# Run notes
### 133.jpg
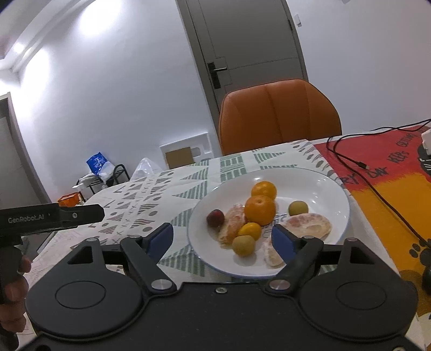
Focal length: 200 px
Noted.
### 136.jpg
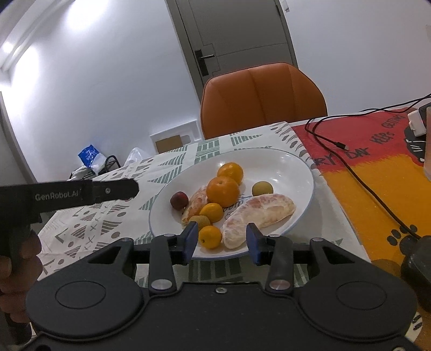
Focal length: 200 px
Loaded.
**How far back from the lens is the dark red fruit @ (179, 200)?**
260 mm.

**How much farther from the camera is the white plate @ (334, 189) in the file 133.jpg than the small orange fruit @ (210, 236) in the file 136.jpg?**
34 mm.

